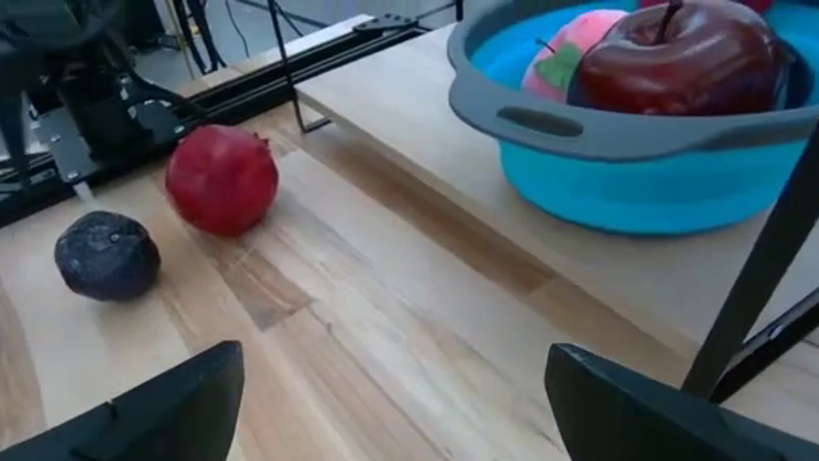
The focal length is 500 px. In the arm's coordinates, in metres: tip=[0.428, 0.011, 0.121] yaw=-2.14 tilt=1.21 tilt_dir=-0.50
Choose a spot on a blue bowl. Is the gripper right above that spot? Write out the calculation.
Blue bowl: at (688, 192)
Spot straight below the gripper: below the image
Offset right in the image ≈ 0.125 m
Offset up in the image ≈ 0.112 m
Image right, in the arm's axes = (cos(yaw), sin(yaw)) = (cos(-2.14), sin(-2.14)) = (-0.539, -0.842)
Image up, in the arm's axes = (-sin(yaw), cos(yaw)) = (0.842, -0.539)
Move = offset right · image right + offset up · image up = 0.125 · (-0.539, -0.842) + 0.112 · (0.842, -0.539) = (0.027, -0.166) m
Goal = tip + move = (0.428, 0.011) + (0.027, -0.166) = (0.455, -0.155) m
Length of the move = √(0.027² + (-0.166)²) = 0.168 m
Lined up (within 0.02 m)? 0.168 ≥ 0.02, so no
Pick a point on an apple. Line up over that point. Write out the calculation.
Apple: at (691, 58)
Spot straight below the gripper: below the image
Offset right in the image ≈ 0.120 m
Offset up in the image ≈ 0.124 m
Image right, in the arm's axes = (cos(yaw), sin(yaw)) = (cos(-2.14), sin(-2.14)) = (-0.539, -0.842)
Image up, in the arm's axes = (-sin(yaw), cos(yaw)) = (0.842, -0.539)
Move = offset right · image right + offset up · image up = 0.120 · (-0.539, -0.842) + 0.124 · (0.842, -0.539) = (0.040, -0.168) m
Goal = tip + move = (0.428, 0.011) + (0.040, -0.168) = (0.468, -0.157) m
Length of the move = √(0.040² + (-0.168)²) = 0.173 m
Lined up before moving (within 0.02 m)? 0.173 ≥ 0.02, so no
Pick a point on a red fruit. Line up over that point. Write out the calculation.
Red fruit: at (221, 170)
Spot straight below the gripper: below the image
Offset right in the image ≈ -0.116 m
Offset up in the image ≈ 0.238 m
Image right, in the arm's axes = (cos(yaw), sin(yaw)) = (cos(-2.14), sin(-2.14)) = (-0.539, -0.842)
Image up, in the arm's axes = (-sin(yaw), cos(yaw)) = (0.842, -0.539)
Move = offset right · image right + offset up · image up = -0.116 · (-0.539, -0.842) + 0.238 · (0.842, -0.539) = (0.263, -0.031) m
Goal = tip + move = (0.428, 0.011) + (0.263, -0.031) = (0.691, -0.020) m
Length of the move = √(0.263² + (-0.031)²) = 0.265 m
Lined up before moving (within 0.02 m)? 0.265 ≥ 0.02, so no
